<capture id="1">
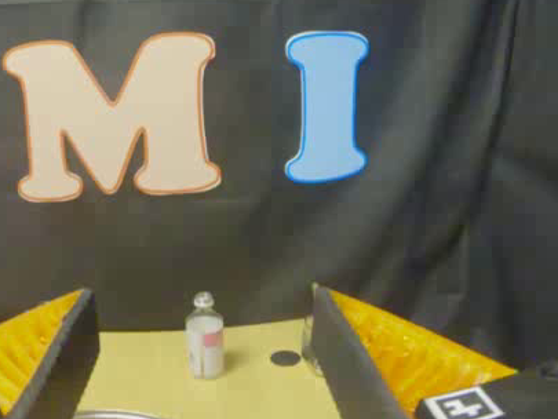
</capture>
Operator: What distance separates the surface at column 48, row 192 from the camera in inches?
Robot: 28.2 inches
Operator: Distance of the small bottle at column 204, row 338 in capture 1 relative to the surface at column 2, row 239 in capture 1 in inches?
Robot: 17.2 inches
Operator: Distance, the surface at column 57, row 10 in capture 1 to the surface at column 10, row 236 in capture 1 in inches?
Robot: 19.2 inches
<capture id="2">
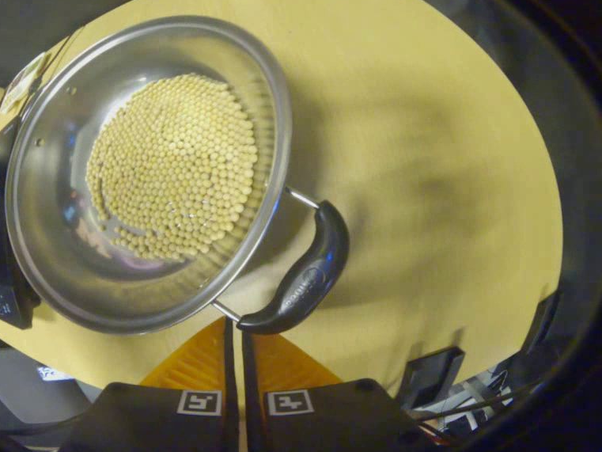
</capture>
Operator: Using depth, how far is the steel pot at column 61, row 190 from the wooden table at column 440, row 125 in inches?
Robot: 15.1 inches
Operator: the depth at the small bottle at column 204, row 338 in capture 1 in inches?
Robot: 27.1 inches
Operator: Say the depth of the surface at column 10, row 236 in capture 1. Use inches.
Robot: 28.9 inches
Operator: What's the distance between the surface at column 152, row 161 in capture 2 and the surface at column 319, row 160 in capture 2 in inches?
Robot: 5.6 inches
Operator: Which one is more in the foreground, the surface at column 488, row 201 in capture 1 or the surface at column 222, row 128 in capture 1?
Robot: the surface at column 222, row 128 in capture 1
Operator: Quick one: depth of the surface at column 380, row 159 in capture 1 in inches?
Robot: 33.3 inches
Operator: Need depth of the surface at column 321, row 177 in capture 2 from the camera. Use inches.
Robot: 7.5 inches
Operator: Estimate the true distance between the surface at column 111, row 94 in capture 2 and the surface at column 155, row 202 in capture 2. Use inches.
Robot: 6.1 inches
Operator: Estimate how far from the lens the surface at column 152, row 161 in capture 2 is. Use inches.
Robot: 7.3 inches
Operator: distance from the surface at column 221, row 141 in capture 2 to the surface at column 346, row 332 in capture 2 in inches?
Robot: 7.7 inches
